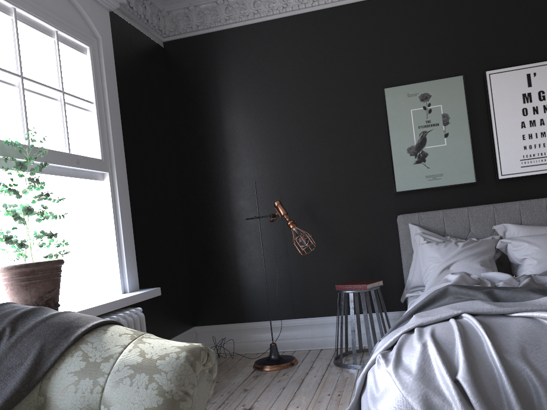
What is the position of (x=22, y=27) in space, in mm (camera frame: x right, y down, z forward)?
(-1653, -1173, 3539)

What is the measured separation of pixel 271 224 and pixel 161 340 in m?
3.94

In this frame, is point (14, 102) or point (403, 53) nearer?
point (14, 102)

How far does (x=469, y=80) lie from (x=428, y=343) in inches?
132

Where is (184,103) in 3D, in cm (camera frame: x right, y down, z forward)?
(-98, -113, 591)

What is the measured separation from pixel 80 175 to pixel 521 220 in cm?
390

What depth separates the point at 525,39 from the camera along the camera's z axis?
16.7 ft

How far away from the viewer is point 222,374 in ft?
16.1

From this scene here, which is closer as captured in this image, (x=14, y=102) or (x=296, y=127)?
(x=14, y=102)

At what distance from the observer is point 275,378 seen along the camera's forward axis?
4565mm

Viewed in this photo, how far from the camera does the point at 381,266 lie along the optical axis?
5.36 meters

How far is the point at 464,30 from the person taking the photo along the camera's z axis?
17.2ft

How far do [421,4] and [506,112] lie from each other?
1.37 metres

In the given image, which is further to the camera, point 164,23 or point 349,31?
point 164,23

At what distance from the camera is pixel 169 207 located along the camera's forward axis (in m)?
5.60

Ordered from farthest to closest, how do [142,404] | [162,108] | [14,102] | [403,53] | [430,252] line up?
[162,108]
[403,53]
[430,252]
[14,102]
[142,404]

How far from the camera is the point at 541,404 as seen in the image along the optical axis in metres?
2.39

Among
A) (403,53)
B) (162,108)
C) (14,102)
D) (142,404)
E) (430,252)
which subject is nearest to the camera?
(142,404)

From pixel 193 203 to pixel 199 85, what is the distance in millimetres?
1294

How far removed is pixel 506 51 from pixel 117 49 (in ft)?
12.1

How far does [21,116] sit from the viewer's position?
340cm

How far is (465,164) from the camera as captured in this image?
5148 millimetres

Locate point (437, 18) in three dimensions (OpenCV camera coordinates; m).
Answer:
(1.63, -1.86, 5.29)
